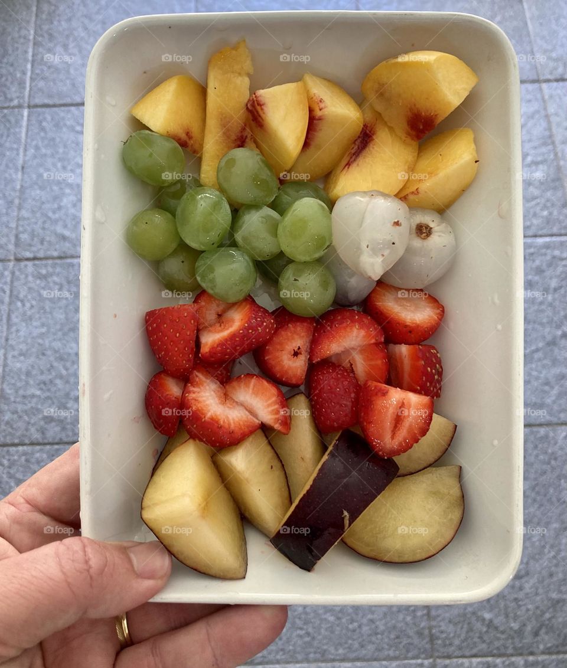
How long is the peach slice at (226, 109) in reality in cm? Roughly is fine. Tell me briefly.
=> Somewhere around 6 centimetres.
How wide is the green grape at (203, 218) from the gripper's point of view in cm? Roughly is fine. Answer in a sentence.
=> I'd say 2 centimetres.
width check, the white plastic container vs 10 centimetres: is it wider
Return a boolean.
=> true
